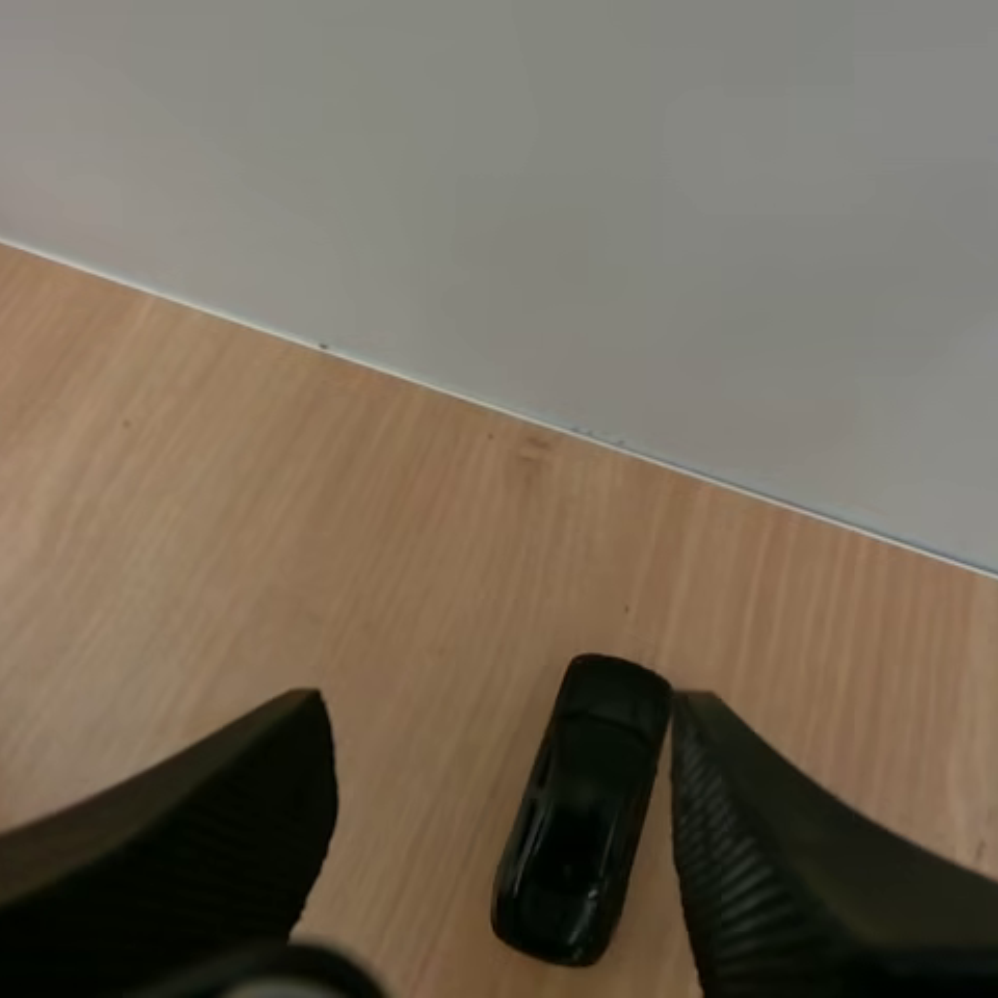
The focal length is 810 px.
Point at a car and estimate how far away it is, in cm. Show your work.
Pixel: (562, 874)
Endpoints: (536, 957), (634, 664)
Apparent span = √((634 - 536)² + (957 - 664)²) = 309 px
Physical span ≈ 6.5 cm
Distance = focal length · physical span / apparent span = 810 · 6.5 / 309 = 17.0 cm
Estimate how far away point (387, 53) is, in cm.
14.0
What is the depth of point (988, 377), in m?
0.159
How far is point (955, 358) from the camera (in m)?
0.158
